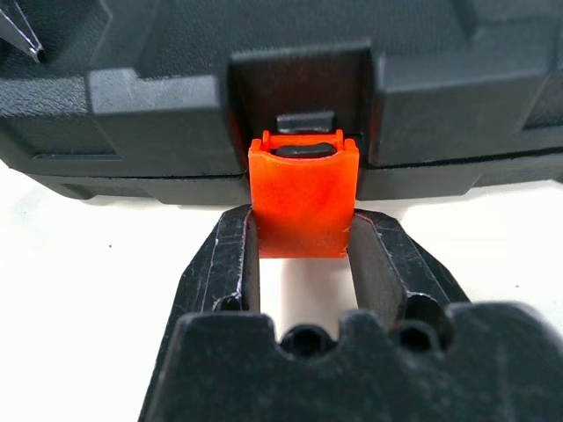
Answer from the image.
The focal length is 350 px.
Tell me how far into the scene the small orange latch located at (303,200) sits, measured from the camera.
The depth is 9.4 cm.
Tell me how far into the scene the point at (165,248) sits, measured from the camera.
The depth is 13.3 cm.
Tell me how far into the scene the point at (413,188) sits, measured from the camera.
The depth is 11.4 cm.
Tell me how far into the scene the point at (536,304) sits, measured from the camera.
The depth is 11.2 cm.
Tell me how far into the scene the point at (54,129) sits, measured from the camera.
The depth is 9.6 cm.
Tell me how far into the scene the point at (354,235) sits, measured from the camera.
The depth is 10.0 cm.
